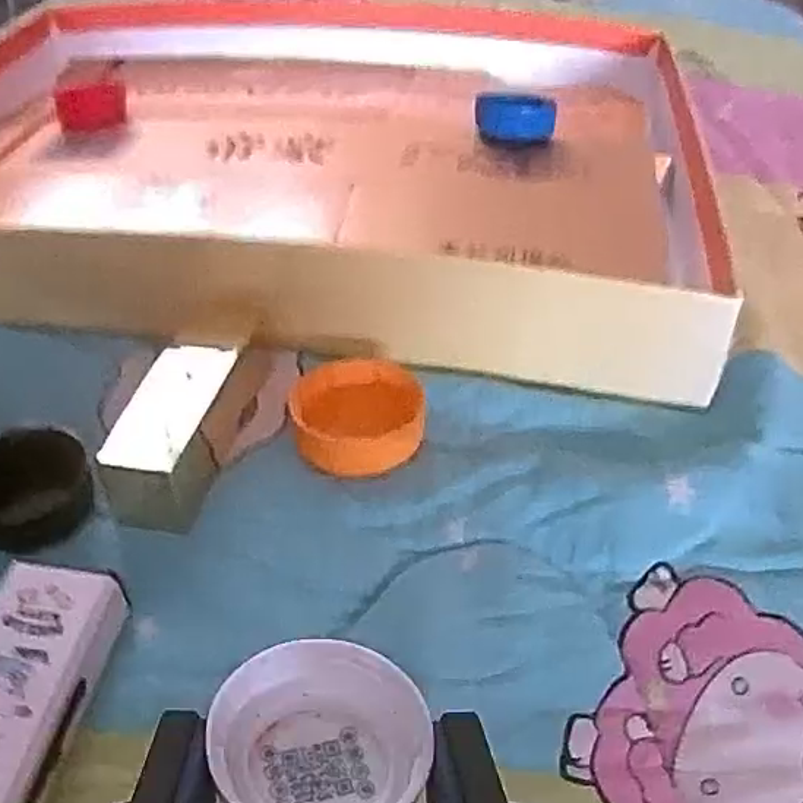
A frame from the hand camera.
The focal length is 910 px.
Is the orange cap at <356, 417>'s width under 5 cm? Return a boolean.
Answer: True
